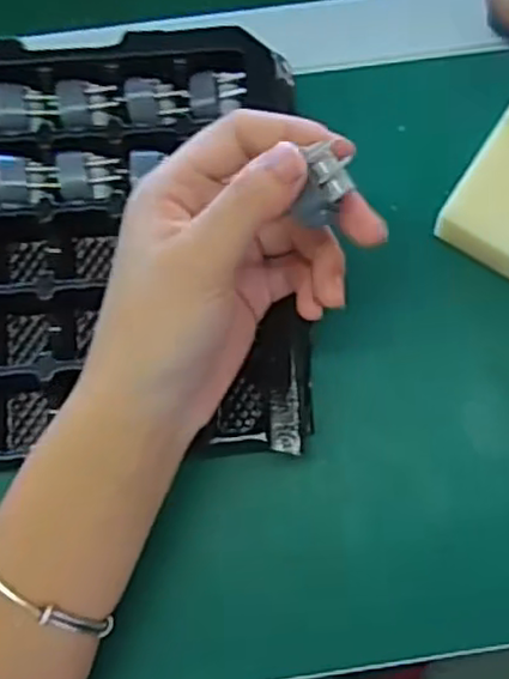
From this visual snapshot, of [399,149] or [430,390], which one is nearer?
[430,390]

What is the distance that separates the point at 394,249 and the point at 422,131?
0.068 meters

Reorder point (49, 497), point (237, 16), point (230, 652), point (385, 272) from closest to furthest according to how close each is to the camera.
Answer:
point (49, 497), point (230, 652), point (385, 272), point (237, 16)

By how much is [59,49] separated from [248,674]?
1.006 feet

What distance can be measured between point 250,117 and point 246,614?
8.31 inches

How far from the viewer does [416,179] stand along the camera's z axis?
0.383 meters

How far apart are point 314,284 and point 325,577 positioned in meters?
0.136

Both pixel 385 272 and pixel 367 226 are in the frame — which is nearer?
pixel 367 226

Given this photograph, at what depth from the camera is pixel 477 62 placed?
0.390 m

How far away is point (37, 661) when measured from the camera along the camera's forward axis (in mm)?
315

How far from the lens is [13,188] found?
37.8cm

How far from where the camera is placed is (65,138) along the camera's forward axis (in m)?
0.378

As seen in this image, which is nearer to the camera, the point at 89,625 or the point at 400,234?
the point at 89,625

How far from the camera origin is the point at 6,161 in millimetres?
377

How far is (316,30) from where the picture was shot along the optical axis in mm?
403

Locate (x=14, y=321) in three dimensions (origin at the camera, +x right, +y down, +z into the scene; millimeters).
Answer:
(-114, -8, 385)

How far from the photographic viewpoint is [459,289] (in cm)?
36.0

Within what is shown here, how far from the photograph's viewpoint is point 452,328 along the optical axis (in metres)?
0.356

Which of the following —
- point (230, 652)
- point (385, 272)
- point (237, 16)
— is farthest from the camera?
point (237, 16)

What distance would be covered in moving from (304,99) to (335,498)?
204 millimetres

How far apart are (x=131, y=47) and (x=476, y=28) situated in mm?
176

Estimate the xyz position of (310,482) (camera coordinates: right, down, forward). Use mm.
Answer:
(27, 67, 350)

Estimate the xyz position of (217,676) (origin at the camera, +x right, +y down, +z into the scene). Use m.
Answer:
(-0.015, 0.147, 0.328)
